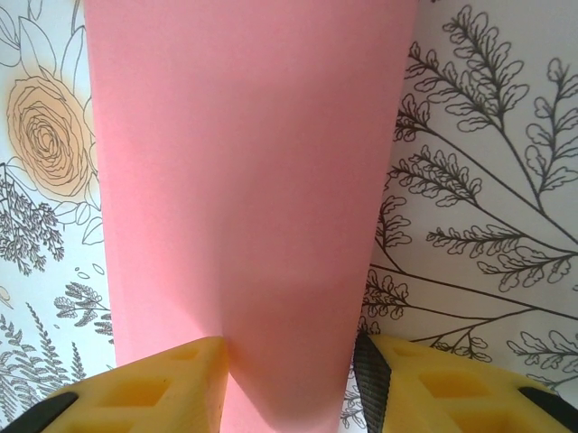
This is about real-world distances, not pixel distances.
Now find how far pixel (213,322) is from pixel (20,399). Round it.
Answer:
I'd say 17 cm.
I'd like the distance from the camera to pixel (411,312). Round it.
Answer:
Pixel (411,312) sits about 8 cm away.
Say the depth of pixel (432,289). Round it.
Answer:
8 cm, roughly.
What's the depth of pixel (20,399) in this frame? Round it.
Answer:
19 cm, roughly.
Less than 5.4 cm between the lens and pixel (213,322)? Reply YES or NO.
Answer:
NO.
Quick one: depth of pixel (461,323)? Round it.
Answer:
About 8 cm.
